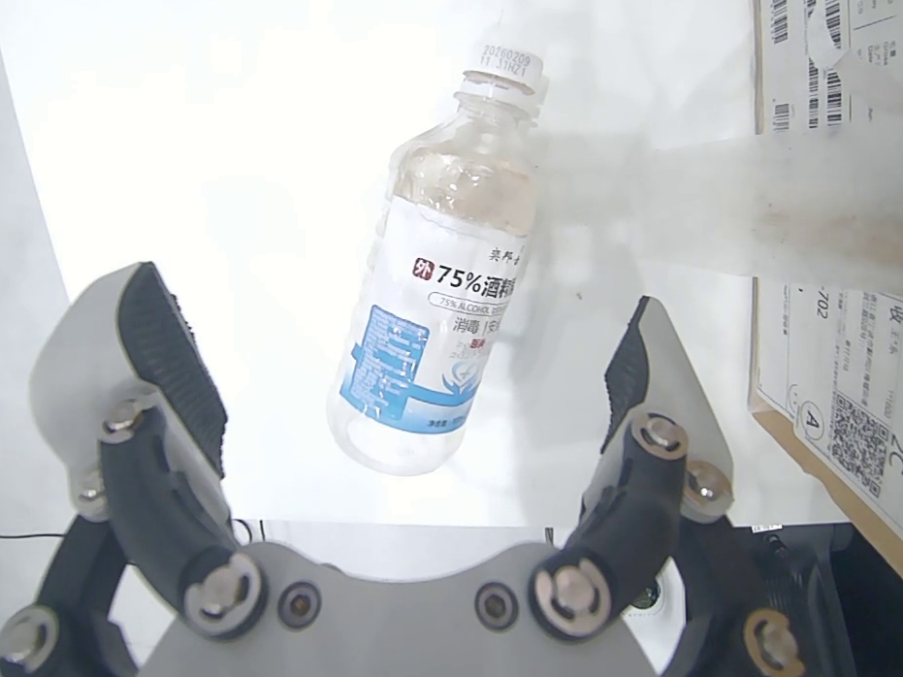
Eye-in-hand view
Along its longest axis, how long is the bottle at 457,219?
roughly 0.174 m
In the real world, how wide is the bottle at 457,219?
roughly 0.060 m
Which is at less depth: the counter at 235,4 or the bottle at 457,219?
the bottle
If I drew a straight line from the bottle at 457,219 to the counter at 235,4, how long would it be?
roughly 0.158 m
